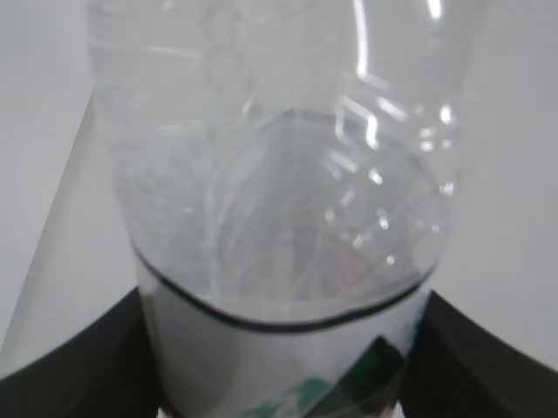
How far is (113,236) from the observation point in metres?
0.408

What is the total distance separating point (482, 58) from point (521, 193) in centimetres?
10.6

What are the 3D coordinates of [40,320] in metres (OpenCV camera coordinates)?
(-0.220, 0.115, 0.394)

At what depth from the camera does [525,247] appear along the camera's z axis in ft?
0.922

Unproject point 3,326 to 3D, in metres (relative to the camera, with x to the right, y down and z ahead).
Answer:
(-0.257, 0.124, 0.400)

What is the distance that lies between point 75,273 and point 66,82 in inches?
7.98

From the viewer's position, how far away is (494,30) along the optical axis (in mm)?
319

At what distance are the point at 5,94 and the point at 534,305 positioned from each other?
0.442 meters

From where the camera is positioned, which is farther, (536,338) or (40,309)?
(40,309)

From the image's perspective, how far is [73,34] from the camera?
0.453 metres

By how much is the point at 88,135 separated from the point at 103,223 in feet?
0.324

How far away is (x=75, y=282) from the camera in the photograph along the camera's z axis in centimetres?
39.9

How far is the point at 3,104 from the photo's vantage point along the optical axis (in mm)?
376

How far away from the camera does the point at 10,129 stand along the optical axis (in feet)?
1.271

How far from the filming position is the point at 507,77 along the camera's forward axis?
30.9cm

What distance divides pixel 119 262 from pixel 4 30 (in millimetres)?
222

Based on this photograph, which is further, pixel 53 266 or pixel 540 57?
pixel 53 266

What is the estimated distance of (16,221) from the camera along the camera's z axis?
41.1 centimetres

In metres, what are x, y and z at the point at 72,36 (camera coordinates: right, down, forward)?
(-0.218, -0.166, 0.452)

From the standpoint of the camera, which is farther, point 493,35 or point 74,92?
point 74,92

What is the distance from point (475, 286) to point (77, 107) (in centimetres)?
42.5
